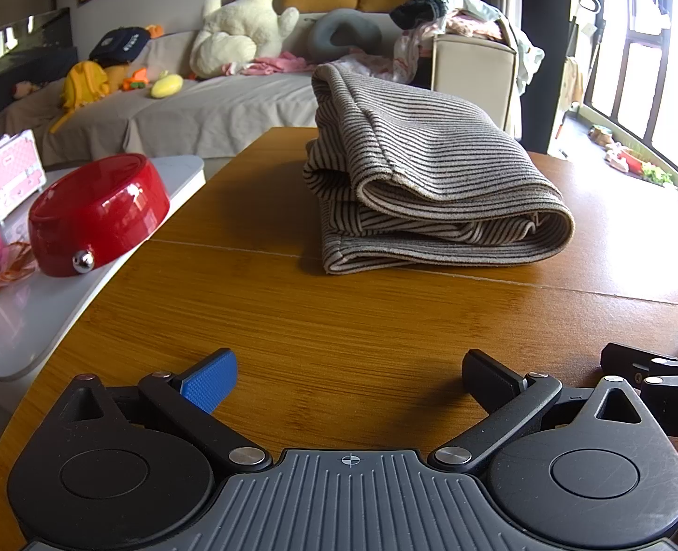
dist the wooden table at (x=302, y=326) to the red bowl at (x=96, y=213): 0.37 metres.
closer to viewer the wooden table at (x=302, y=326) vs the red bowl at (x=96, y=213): The wooden table.
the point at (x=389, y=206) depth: 0.18 metres.
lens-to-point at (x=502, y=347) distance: 0.16 metres.
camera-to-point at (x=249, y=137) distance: 1.05 metres.
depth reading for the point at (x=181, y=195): 0.56 metres.
